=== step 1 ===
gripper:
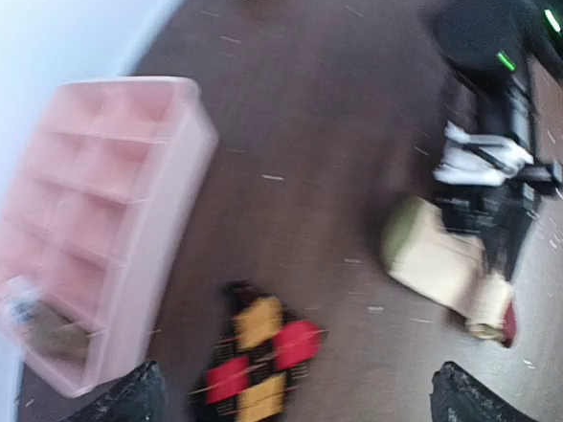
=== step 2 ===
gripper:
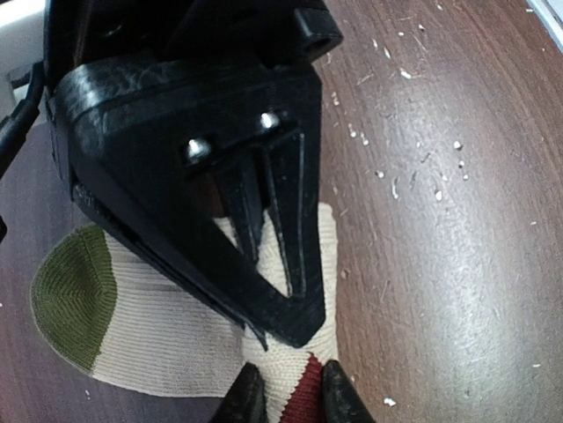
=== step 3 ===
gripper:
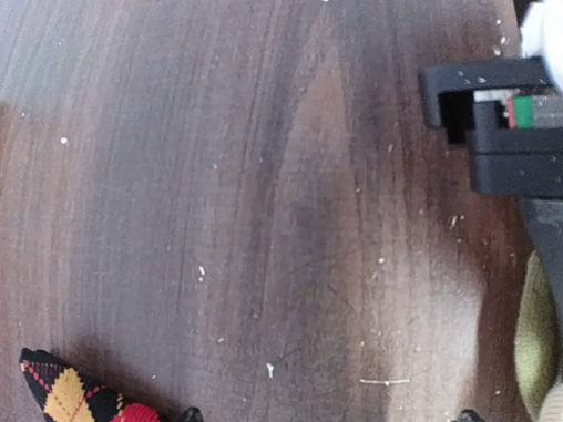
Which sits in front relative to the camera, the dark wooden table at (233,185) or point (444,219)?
point (444,219)
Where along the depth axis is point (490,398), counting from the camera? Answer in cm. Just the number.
11.3
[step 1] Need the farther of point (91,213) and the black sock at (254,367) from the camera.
point (91,213)
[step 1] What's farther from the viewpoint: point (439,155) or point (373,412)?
point (439,155)
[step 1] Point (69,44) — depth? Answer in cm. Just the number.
34.0
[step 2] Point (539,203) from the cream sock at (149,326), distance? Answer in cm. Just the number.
18.5
